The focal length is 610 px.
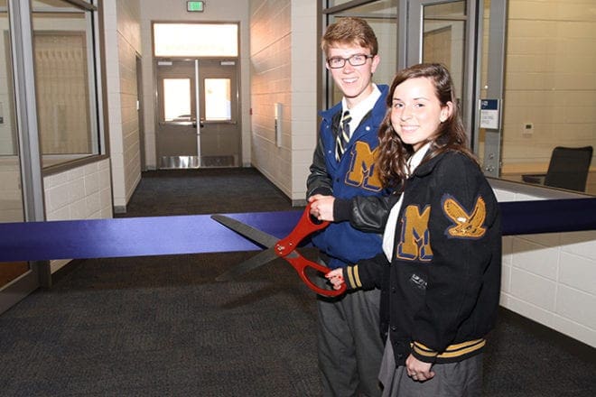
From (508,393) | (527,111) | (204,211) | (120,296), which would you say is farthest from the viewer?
(204,211)

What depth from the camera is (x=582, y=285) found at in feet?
10.5

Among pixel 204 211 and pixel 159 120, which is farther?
pixel 159 120

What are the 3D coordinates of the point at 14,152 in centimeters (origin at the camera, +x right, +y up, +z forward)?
(-186, 30, 398)

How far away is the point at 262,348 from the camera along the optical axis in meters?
3.30

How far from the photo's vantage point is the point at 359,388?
2012 mm

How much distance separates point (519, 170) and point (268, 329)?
5.74 ft

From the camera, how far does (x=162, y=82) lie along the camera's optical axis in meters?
11.9

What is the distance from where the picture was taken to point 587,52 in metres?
3.14

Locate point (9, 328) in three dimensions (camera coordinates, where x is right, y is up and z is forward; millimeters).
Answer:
(-1712, -774, 3605)

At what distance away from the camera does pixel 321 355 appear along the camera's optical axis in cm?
201

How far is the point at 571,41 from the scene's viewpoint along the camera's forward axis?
3262mm

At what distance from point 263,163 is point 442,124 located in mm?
9178

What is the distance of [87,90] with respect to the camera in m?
5.32

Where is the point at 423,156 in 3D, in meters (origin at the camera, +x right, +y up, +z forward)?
(0.30, 0.10, 1.46)

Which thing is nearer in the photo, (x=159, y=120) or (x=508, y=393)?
(x=508, y=393)

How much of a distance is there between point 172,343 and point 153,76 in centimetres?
917

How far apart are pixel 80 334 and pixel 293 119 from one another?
15.1 feet

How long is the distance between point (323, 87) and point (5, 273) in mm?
3530

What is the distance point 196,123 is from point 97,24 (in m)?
6.81

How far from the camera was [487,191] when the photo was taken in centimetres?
136

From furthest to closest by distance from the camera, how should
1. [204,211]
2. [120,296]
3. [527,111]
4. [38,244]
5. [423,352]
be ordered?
[204,211] → [120,296] → [527,111] → [38,244] → [423,352]

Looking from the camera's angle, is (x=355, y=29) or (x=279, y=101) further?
(x=279, y=101)
